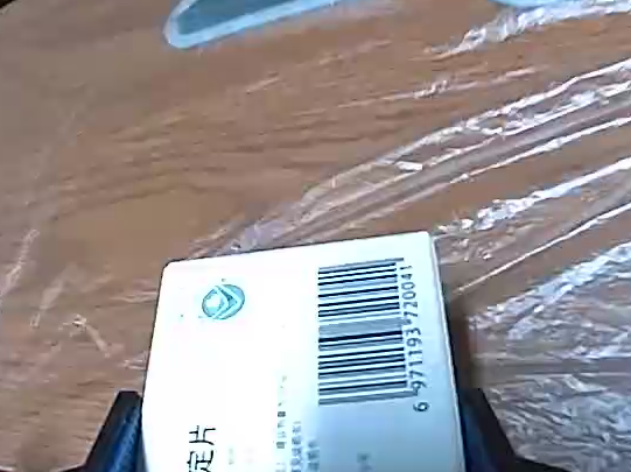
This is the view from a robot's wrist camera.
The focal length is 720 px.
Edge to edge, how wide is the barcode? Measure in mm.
15
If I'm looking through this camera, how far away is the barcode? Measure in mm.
114
